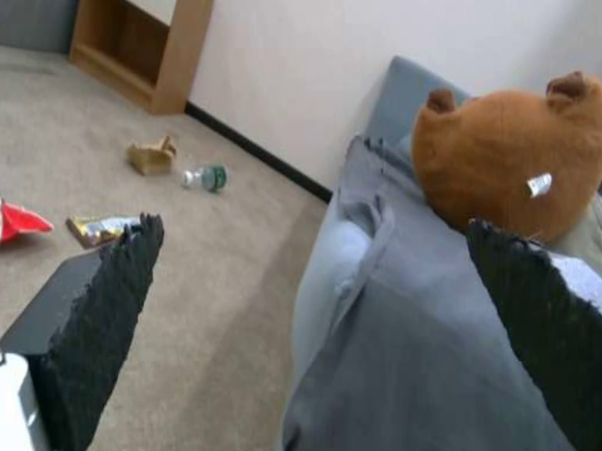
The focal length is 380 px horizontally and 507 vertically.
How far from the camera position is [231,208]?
1192 mm

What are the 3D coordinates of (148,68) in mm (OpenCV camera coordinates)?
(-742, -571, 1820)

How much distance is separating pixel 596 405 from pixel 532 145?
547 millimetres

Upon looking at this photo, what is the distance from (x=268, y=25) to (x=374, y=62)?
0.498 meters

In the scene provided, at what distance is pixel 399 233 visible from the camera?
1.155ft

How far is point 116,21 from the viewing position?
5.718 feet

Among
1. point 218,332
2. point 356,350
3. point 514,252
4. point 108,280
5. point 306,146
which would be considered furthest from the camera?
point 306,146

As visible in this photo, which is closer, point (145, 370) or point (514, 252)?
point (514, 252)

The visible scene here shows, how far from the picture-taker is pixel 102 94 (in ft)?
4.723

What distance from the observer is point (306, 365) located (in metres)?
0.319

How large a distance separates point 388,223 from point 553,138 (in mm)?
355

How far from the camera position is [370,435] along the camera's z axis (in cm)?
29.2

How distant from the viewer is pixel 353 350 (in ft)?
0.954

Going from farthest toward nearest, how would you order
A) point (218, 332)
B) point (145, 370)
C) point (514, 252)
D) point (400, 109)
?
point (400, 109) → point (218, 332) → point (145, 370) → point (514, 252)

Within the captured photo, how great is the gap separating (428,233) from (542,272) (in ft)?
1.106

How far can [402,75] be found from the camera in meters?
1.586

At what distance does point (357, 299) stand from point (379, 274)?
0.90 inches

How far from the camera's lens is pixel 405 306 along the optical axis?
0.289 m

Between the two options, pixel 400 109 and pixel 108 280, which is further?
pixel 400 109

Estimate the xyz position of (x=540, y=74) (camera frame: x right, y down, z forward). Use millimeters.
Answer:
(998, -472, 1620)

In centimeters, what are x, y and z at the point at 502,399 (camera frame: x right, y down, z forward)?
(14.8, 9.6, 28.3)

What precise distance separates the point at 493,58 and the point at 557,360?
5.934ft

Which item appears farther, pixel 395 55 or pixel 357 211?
pixel 395 55
